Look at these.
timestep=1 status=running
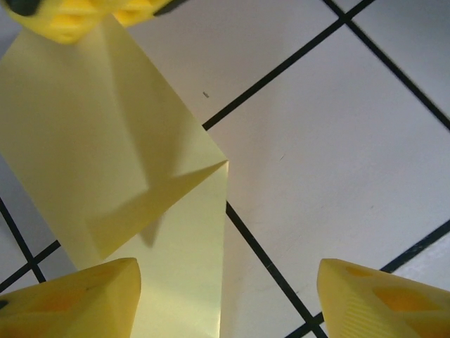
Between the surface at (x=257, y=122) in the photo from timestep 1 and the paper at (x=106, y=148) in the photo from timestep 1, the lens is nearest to the paper at (x=106, y=148) in the photo from timestep 1.
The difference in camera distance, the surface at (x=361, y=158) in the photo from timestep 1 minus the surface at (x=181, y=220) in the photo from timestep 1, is 3.2 cm.
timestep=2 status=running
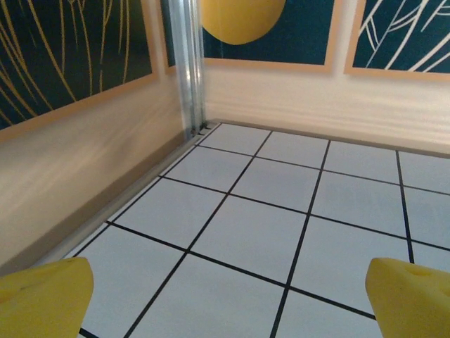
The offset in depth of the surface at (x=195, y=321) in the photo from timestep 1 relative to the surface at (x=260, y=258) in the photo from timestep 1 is -2.3 cm.
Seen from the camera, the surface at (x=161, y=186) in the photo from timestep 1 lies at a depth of 9.2 cm.
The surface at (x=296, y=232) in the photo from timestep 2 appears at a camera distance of 29.1 cm.
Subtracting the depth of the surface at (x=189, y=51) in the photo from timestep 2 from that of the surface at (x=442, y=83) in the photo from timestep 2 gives -10.6 cm.
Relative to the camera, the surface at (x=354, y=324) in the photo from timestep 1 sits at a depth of 7.0 cm.
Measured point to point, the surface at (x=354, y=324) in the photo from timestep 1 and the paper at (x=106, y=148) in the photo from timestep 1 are 9.6 cm apart.
